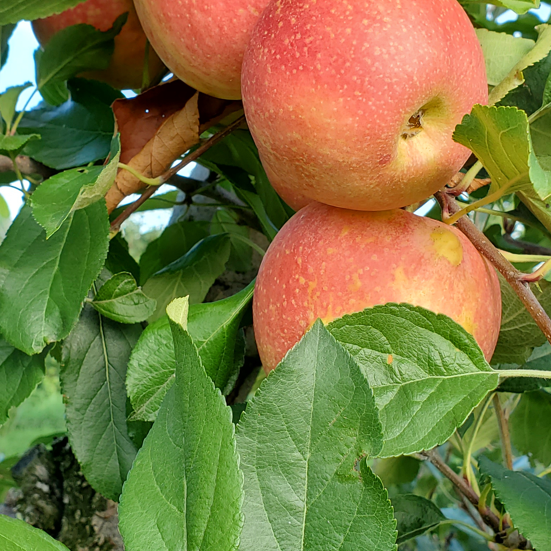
Operator: quick q: the ripe red apple near (360, 84) farther from cam than the green leaf near (98, 399)? Answer yes or no.
Robot: No
Operator: How far is the surface at (449, 151) from me, looking through this camera? In cm, please.
Robot: 33.2
Operator: What is the depth value of the surface at (322, 171)? In cm, please.
Robot: 31.8
Operator: What distance is the surface at (314, 238) from the camera at? In cm, please.
Robot: 33.7
Operator: In this picture, how far from the camera is the surface at (377, 119)? In cm, please.
Robot: 31.2
Operator: distance the ripe red apple near (360, 84) and the green leaf near (98, 399)
In cm, please.
Robot: 17.4
